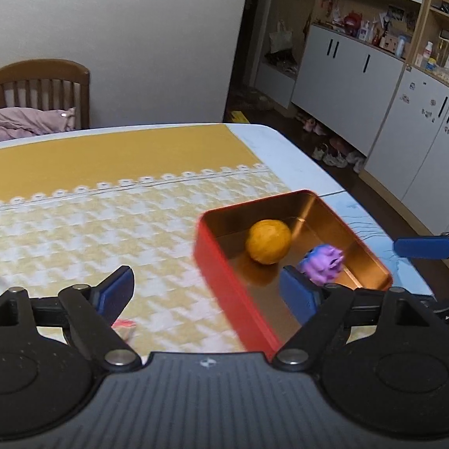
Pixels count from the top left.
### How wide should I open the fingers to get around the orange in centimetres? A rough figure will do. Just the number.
5

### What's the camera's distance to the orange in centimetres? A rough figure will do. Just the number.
33

